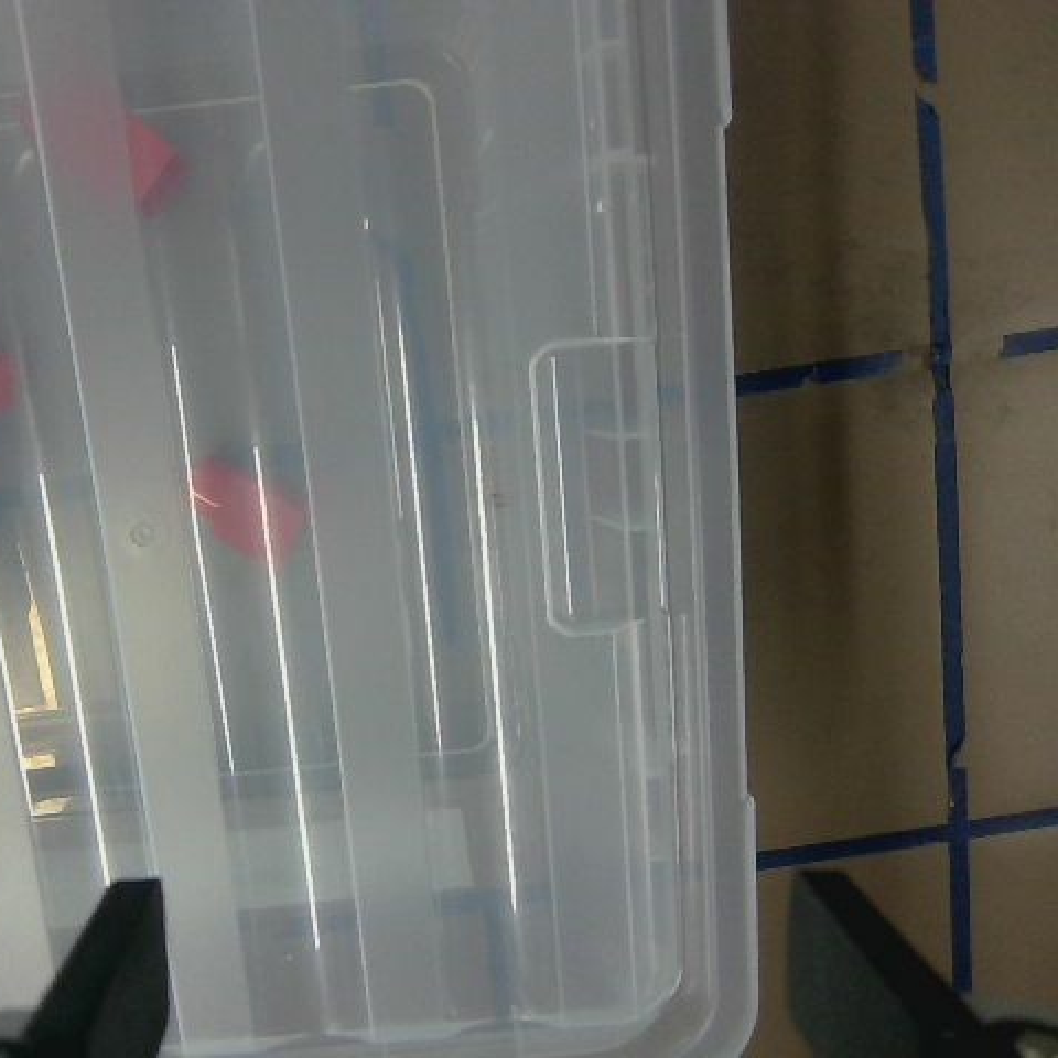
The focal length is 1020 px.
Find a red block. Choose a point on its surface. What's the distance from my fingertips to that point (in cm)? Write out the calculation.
Where the fingertips would meet: at (472, 905), depth: about 16.0 cm
Red block: at (230, 501), depth: about 39.2 cm
Ahead = object depth - fingertip depth = 39.2 - 16.0 = 23.2 cm
Right of the fingertips: about -7.8 cm
Down from the fingertips: about -6.8 cm
Total distance = sqrt(ahead^2 + right^2 + down^2) = sqrt(23.2^2 + (-7.8)^2 + (-6.8)^2) = 25.4 cm
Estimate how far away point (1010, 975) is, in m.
0.529
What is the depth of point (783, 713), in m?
0.499
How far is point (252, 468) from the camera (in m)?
0.394
